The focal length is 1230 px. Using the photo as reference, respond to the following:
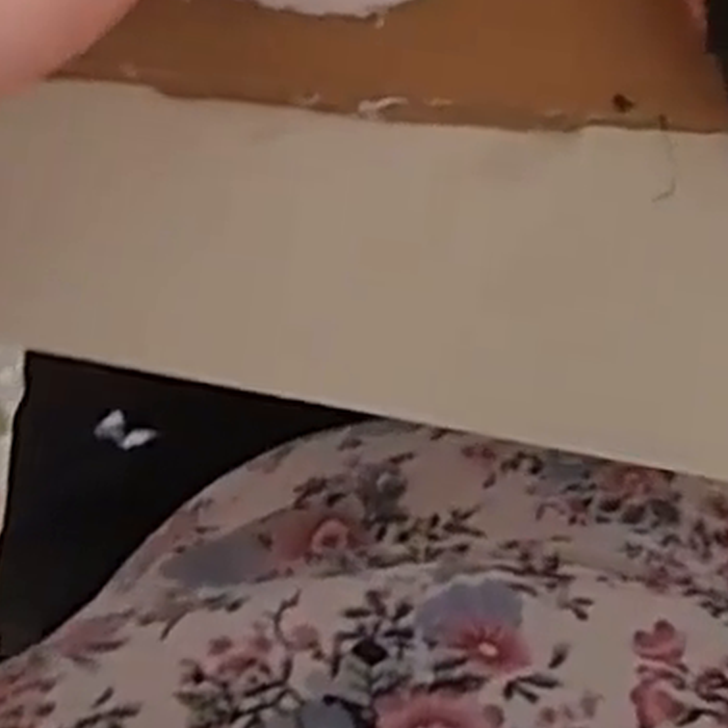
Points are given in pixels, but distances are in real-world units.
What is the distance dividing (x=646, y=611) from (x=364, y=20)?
5.62 inches

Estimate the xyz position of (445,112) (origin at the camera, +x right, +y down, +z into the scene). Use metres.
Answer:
(0.019, -0.058, 0.279)

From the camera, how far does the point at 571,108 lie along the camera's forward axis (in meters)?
0.274

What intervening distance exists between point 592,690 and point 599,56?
13.4 cm

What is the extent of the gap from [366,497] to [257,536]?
1.21 inches

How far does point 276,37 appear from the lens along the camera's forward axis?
27.6 cm

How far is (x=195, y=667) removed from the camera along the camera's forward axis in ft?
0.793

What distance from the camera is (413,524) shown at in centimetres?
33.8

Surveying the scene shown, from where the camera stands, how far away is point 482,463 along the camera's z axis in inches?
13.99

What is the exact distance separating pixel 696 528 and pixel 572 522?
3.8 centimetres

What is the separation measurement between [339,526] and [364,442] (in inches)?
2.18

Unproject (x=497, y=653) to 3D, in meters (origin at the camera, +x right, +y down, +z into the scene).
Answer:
(0.027, 0.057, 0.251)

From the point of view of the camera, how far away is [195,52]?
27.8 centimetres

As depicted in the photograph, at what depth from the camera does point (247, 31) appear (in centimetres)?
27.6

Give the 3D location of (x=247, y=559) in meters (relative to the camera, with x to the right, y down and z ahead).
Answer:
(-0.029, 0.049, 0.330)

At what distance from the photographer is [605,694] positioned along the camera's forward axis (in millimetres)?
240

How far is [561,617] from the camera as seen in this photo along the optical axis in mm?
258
